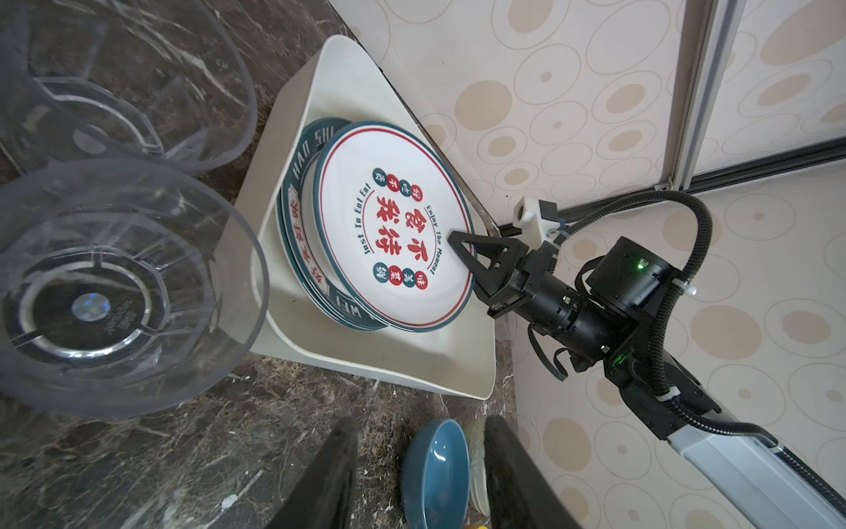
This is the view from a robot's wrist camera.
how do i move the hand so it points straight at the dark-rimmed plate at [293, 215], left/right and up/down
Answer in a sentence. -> You'd go 9.4 cm to the left and 1.7 cm up.
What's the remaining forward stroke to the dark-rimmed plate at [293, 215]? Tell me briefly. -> Around 16.1 cm to go.
